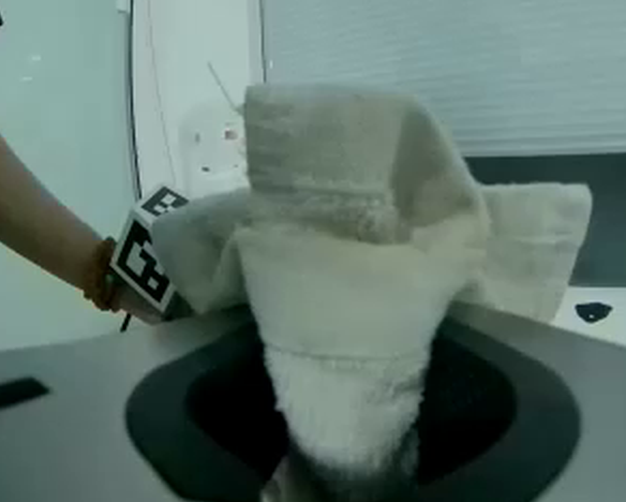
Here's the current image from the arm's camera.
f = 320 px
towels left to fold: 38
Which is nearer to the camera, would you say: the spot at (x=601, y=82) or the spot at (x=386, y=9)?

The spot at (x=601, y=82)

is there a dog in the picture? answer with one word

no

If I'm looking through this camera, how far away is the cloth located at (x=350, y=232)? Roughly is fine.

0.08 m

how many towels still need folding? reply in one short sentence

there are 38 towels left to fold.

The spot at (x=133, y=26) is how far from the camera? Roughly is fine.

1.30 m

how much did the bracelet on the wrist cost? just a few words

can't tell from the photo

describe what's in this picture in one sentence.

a pale cloth hangs bunched up in front of the camera, with a person's arm on the left next to a black and white marker and window blinds in the background.

